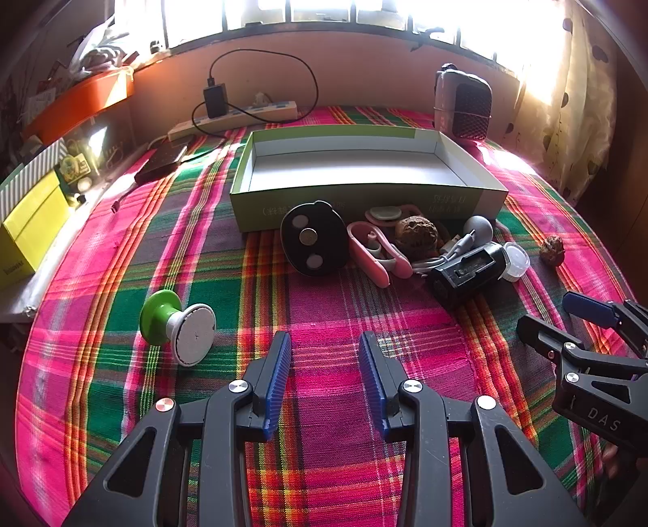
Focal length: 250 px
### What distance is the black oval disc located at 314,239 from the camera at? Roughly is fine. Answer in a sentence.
The black oval disc located at 314,239 lies at roughly 14 centimetres from the camera.

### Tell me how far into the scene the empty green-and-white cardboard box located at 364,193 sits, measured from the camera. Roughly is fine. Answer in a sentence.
The camera is separated from the empty green-and-white cardboard box located at 364,193 by 17 centimetres.

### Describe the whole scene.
A round table by a window is covered with a bright plaid cloth in pink, green and yellow. An open, empty green-and-white box sits on it, with a cluster of small items in front, including a black oval object, a pink strap and a brown wrinkled ball. Black gripper jaws with blue tips reach in from the bottom and the right side.

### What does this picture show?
It shows black and blue robot grippers over a plaid-covered table holding an open box and an assortment of small objects.

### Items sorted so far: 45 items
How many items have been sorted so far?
45 items

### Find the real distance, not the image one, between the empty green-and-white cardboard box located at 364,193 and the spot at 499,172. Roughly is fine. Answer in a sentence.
From the empty green-and-white cardboard box located at 364,193 to the spot at 499,172 it is 28 centimetres.

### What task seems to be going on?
Possibly sorting small items into a box

